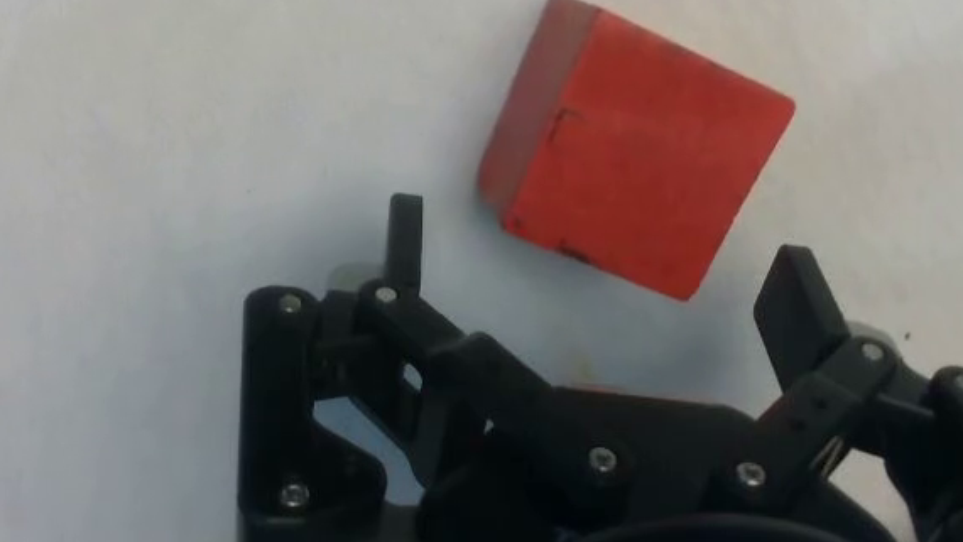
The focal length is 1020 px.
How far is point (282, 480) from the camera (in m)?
0.158
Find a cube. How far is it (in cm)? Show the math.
Location: (637, 146)
Opposite edges: (575, 257), (676, 45)
Size in pixels = √((676 − 575)² + (257 − 45)²) = 235 px
True size ≈ 4.7 cm
Distance = focal length × true size / size in pixels = 1020 × 4.7 / 235 = 20.4 cm
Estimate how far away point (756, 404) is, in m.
0.305
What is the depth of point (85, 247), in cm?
26.1
